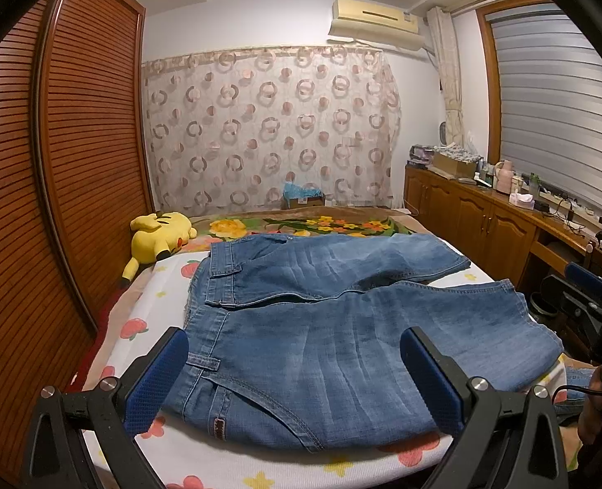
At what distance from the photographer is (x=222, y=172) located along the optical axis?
6.542 feet

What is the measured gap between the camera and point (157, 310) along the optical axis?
335 mm

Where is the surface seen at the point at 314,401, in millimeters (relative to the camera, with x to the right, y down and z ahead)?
(13, 134, 190)

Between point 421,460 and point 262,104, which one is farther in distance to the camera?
point 262,104

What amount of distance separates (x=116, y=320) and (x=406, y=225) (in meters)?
1.46

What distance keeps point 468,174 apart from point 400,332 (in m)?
1.87

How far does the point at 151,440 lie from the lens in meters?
0.16

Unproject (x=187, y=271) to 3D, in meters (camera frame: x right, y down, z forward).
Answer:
(-0.208, 0.049, 0.436)

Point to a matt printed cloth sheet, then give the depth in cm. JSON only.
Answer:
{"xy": [217, 457], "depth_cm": 15.2}

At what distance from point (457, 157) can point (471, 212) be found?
0.51m

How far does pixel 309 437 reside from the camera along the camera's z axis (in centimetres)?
15.7

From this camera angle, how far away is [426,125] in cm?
205.3

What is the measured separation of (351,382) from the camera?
8.37 inches

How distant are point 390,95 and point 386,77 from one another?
18.2cm

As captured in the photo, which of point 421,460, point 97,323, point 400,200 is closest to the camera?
point 421,460

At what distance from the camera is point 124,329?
0.950 ft

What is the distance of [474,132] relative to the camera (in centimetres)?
161.4

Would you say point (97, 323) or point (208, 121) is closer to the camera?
point (97, 323)
